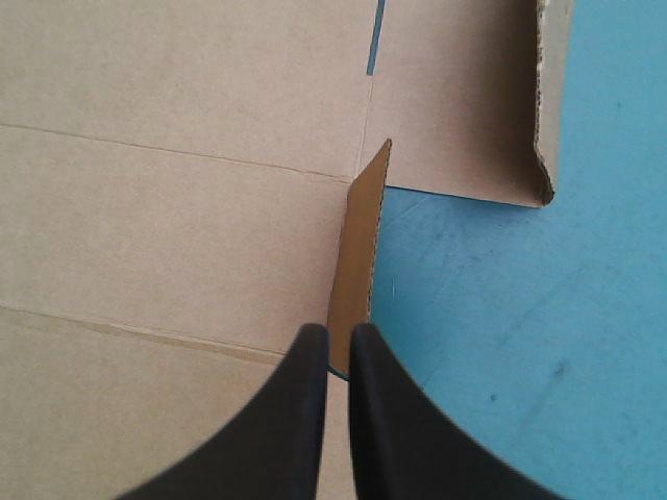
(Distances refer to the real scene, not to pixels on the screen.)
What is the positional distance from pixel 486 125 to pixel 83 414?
27.0cm

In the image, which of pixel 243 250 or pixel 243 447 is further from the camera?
pixel 243 250

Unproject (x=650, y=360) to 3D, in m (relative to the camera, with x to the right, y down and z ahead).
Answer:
(0.162, 0.069, 0.264)

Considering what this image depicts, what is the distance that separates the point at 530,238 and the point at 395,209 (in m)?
0.073

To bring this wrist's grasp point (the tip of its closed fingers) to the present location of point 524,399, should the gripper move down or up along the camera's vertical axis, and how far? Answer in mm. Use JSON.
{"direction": "down", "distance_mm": 57}

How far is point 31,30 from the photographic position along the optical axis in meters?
0.309

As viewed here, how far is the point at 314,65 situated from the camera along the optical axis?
0.293m

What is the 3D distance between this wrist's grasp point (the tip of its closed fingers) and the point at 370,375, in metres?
0.030

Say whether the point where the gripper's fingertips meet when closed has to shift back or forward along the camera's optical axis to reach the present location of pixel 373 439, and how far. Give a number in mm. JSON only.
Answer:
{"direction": "back", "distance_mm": 48}

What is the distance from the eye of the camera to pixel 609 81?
278mm

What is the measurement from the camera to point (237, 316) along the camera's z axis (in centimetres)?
28.3

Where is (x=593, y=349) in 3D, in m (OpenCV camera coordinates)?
(0.134, 0.064, 0.267)

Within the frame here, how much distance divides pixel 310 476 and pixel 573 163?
257 millimetres

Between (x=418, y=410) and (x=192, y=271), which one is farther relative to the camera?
(x=192, y=271)

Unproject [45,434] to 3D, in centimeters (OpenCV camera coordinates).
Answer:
(-15.7, 11.4, 28.4)

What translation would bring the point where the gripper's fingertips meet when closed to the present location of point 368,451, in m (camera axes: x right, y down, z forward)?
(0.004, 0.002, -0.043)

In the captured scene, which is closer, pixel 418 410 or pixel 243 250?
pixel 418 410

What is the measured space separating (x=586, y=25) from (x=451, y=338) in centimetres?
18.4

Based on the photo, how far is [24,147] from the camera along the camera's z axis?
0.302 metres

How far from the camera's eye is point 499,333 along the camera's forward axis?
10.68 inches

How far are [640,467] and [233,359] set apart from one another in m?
0.215

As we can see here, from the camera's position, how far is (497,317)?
10.72 inches

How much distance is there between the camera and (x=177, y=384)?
0.281 metres

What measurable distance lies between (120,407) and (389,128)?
0.212 meters

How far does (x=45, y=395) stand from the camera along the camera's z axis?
0.286 m
